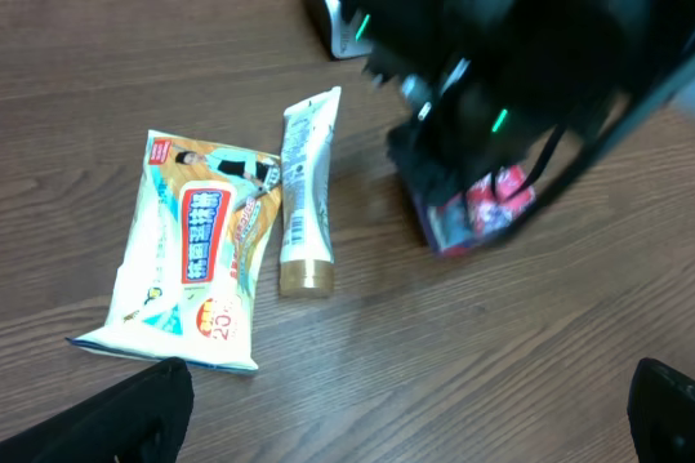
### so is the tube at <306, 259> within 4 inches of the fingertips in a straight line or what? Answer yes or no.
no

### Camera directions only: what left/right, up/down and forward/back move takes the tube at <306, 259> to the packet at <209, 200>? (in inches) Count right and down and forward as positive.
-3.3, -2.0, 0.1

